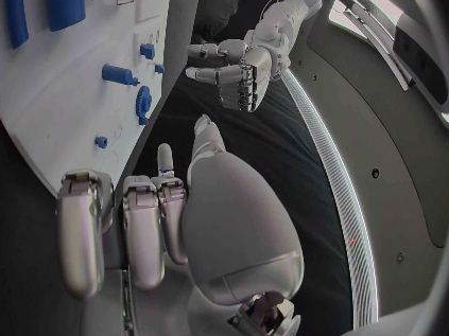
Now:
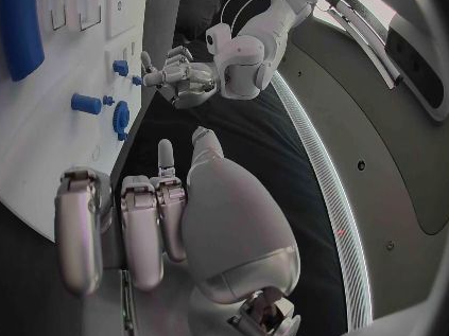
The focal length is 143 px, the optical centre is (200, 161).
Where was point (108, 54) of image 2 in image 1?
[136, 37]
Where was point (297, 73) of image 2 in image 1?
[313, 77]
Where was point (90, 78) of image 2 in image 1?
[119, 56]
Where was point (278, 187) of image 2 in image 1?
[291, 189]
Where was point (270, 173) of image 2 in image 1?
[283, 175]
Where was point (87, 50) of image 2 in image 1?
[119, 27]
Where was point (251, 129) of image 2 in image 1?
[265, 131]
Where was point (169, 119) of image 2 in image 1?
[185, 115]
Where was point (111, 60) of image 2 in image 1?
[139, 43]
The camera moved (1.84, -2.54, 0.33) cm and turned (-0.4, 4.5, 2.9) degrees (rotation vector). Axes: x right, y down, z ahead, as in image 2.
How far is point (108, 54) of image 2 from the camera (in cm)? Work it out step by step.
Match in image 1: (136, 37)
Lens distortion: too large to triangulate
Estimated depth: about 18.3 cm
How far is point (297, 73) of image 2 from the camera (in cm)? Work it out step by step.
Match in image 1: (313, 77)
Lens distortion: too large to triangulate
Estimated depth: about 175.6 cm
